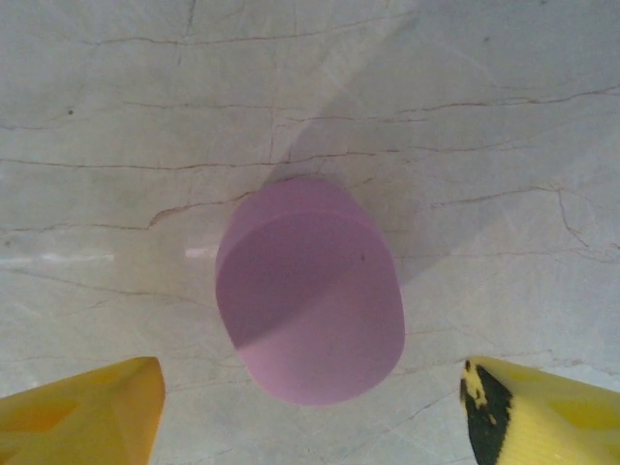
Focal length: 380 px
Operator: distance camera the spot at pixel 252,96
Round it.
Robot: About 0.08 metres.
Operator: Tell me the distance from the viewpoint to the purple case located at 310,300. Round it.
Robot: About 0.08 metres.
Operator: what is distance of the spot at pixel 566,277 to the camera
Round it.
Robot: About 0.13 metres.
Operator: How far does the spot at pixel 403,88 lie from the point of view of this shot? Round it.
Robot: About 0.09 metres.
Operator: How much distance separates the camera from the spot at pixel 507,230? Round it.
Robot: About 0.11 metres.
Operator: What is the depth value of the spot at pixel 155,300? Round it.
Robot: About 0.11 metres.
